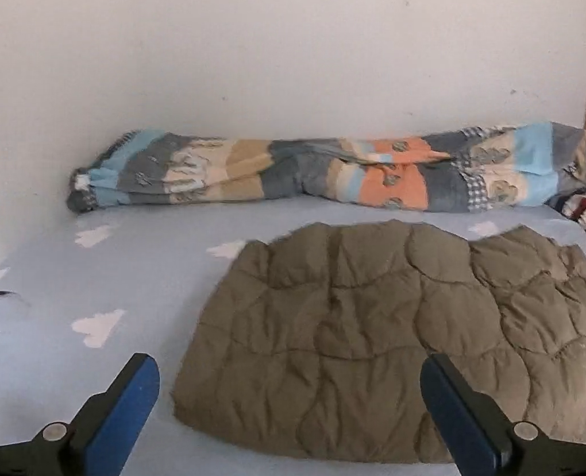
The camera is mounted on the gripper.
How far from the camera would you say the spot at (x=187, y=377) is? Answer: ~28.3 cm
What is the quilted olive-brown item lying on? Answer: It is lying on a pale blue-grey sheet with white prints.
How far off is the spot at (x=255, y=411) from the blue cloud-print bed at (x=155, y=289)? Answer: ~37.3 cm
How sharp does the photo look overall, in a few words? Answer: Slightly soft and grainy
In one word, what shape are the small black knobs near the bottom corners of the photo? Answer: Round
